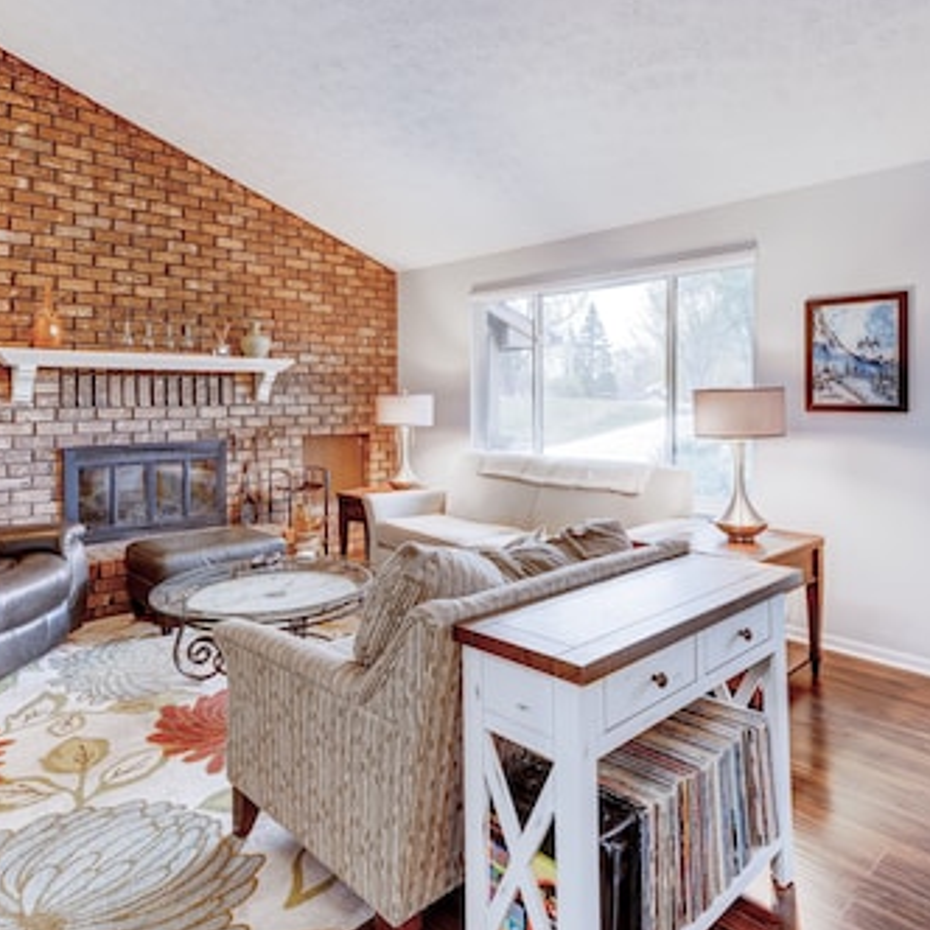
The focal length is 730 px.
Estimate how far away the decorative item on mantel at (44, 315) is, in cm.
410.5
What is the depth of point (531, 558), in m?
1.80
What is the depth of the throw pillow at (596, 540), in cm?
195.9
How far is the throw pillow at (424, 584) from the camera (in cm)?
157.4
